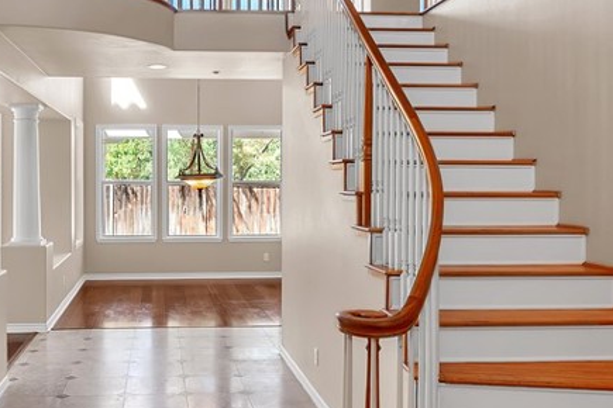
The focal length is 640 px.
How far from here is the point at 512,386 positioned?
2989mm

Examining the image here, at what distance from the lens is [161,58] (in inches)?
226

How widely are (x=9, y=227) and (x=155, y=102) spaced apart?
142 inches

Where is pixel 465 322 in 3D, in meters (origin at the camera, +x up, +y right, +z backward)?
(-0.55, 0.72, -3.21)

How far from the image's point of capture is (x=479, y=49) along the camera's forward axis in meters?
5.07

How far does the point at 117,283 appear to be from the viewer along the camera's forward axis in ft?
31.3

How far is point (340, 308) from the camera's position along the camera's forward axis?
4.11 meters

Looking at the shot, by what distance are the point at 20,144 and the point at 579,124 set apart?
17.4ft

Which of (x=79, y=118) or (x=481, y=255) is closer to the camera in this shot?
(x=481, y=255)

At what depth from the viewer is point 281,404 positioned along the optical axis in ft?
15.3

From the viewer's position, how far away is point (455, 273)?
11.2 ft

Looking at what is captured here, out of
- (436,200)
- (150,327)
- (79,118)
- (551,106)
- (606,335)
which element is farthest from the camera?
(79,118)

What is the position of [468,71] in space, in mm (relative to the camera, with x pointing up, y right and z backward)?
(1057, 1226, -5241)

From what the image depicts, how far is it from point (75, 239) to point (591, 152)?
6933mm

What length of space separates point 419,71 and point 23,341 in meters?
4.49

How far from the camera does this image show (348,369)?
7.77 ft

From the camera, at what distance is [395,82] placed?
3230 mm

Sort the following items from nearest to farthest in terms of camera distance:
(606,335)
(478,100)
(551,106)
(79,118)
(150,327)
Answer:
1. (606,335)
2. (551,106)
3. (478,100)
4. (150,327)
5. (79,118)

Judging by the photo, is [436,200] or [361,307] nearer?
[436,200]

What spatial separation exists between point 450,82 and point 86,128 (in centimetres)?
634

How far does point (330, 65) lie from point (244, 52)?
145 cm
